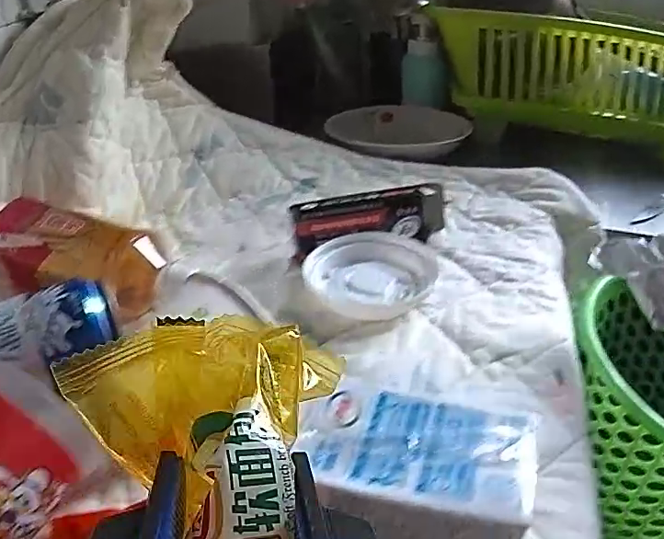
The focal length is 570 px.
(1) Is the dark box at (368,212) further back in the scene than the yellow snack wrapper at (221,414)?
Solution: yes
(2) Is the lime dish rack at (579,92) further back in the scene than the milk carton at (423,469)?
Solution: yes
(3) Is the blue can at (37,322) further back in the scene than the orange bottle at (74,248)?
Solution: no
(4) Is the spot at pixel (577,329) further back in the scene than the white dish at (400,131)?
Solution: no
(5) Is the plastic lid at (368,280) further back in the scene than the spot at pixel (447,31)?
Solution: no
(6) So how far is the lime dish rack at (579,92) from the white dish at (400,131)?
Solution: 248 millimeters
